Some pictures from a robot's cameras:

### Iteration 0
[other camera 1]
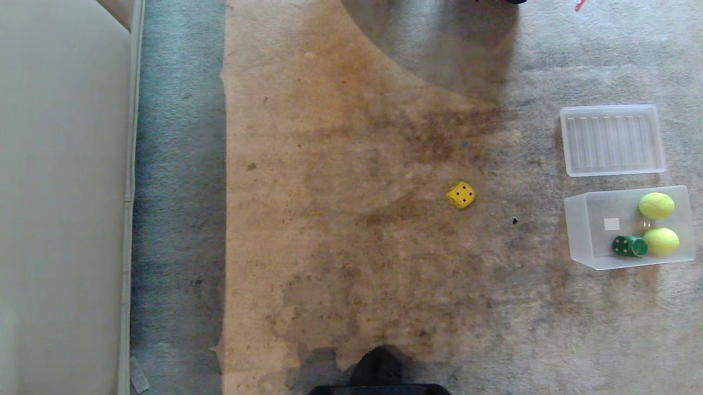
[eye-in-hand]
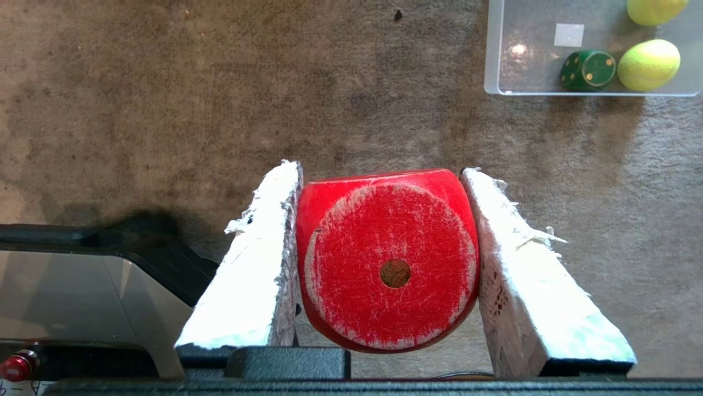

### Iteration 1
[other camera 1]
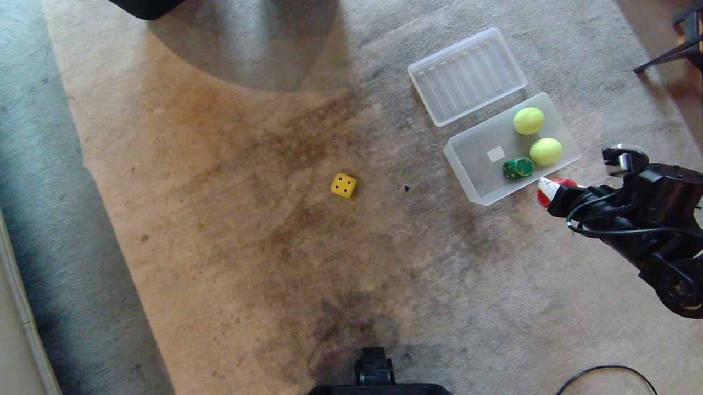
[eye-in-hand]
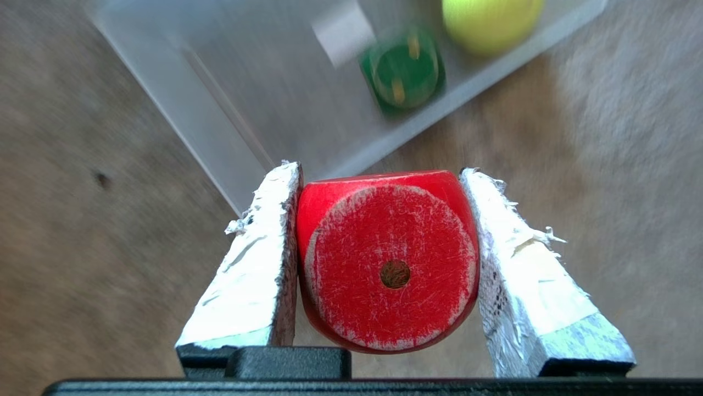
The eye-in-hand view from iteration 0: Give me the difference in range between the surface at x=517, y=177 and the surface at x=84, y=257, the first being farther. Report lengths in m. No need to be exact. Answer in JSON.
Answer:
{"answer_m": 0.23}
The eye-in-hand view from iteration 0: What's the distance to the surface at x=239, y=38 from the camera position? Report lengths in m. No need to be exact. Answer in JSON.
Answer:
{"answer_m": 0.52}
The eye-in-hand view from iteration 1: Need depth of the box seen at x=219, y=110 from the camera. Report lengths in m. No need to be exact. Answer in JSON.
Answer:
{"answer_m": 0.31}
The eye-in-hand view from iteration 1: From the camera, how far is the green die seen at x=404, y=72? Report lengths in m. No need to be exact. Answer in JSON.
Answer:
{"answer_m": 0.25}
